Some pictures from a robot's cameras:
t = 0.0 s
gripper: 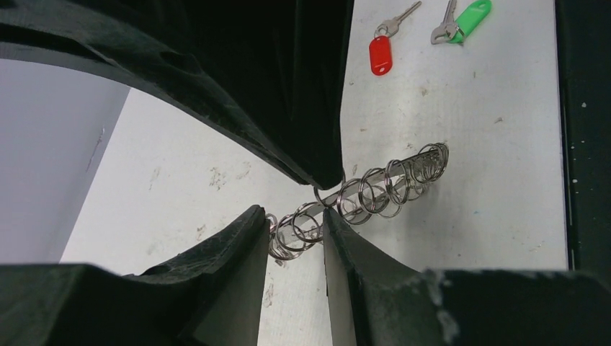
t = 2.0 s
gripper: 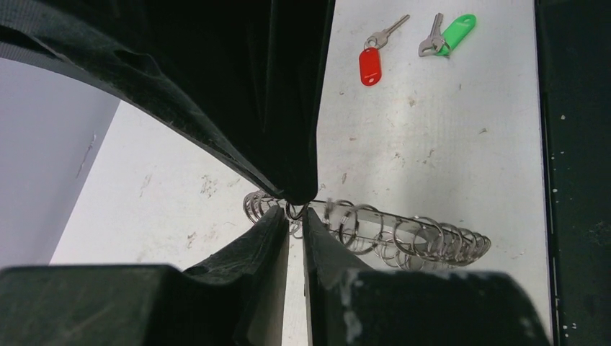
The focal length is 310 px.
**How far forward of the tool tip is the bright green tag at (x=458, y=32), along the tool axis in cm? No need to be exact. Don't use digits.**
twenty-one centimetres

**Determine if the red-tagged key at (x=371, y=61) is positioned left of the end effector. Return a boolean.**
false

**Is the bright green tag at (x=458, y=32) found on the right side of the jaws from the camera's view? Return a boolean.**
true

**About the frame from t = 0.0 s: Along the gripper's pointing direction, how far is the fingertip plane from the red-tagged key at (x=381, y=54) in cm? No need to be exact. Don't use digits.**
twenty-two centimetres

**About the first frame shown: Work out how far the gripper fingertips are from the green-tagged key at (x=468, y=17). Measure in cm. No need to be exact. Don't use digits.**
twenty-six centimetres

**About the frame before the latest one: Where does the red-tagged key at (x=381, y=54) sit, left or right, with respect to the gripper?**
right

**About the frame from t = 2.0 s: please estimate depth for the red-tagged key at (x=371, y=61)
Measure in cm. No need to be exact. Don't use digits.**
thirty-three centimetres

